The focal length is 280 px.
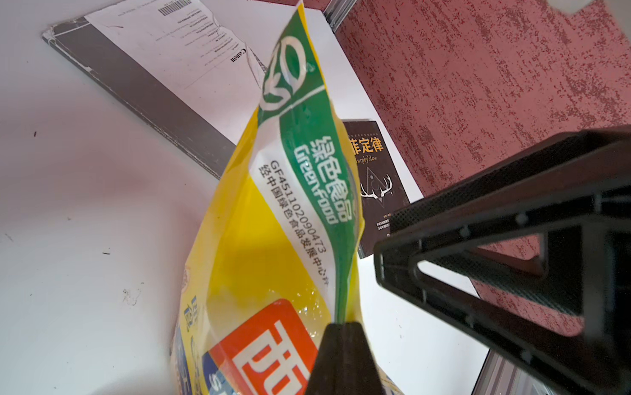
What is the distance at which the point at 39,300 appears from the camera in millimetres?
247

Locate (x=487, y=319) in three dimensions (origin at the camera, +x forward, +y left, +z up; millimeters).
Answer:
(86, -53, -35)

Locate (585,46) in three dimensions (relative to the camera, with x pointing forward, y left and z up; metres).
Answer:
(0.363, -0.393, 0.205)

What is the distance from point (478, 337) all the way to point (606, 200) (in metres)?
0.051

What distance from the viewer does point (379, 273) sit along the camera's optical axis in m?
0.103

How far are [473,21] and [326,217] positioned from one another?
20.57 inches

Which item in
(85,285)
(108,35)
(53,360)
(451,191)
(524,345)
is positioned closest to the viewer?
(524,345)

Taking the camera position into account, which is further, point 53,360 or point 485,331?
point 53,360

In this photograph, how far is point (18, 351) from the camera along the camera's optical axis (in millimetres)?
234

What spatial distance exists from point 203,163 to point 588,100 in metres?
0.547

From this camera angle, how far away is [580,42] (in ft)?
1.194

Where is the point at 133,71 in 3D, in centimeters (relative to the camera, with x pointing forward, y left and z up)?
(33.2, 20.1, 13.4)

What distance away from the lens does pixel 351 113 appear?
0.526 m

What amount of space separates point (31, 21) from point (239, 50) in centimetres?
20.7

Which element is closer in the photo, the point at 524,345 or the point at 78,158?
the point at 524,345

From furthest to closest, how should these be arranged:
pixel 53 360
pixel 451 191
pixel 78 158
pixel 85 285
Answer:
pixel 78 158 → pixel 85 285 → pixel 53 360 → pixel 451 191

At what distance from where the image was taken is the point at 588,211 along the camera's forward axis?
0.205 feet

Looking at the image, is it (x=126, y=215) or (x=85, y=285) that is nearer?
(x=85, y=285)

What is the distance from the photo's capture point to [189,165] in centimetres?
34.0

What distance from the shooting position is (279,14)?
1.684ft

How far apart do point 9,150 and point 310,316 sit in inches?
11.89

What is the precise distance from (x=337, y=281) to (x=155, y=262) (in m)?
0.235

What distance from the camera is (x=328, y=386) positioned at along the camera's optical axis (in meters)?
0.071
